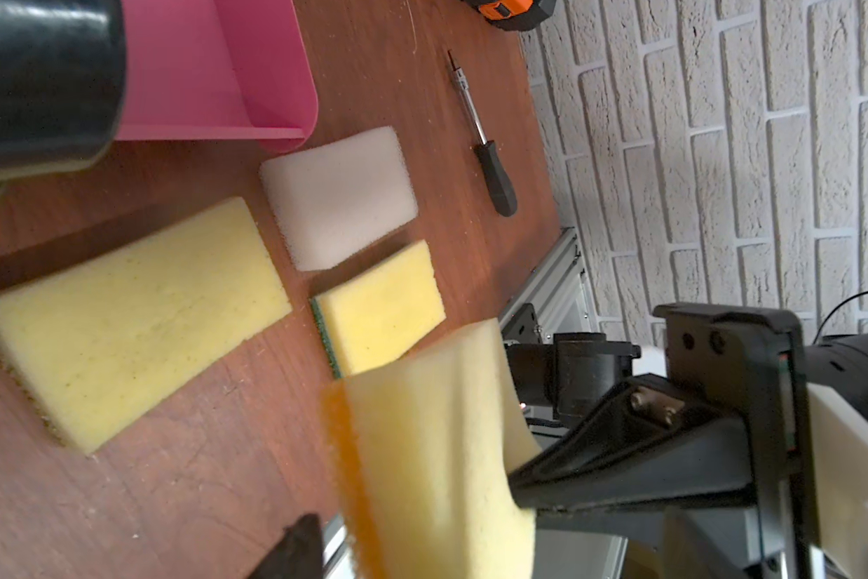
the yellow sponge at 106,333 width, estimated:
7 centimeters
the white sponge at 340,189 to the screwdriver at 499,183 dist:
24 centimeters
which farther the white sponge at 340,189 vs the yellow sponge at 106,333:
the white sponge
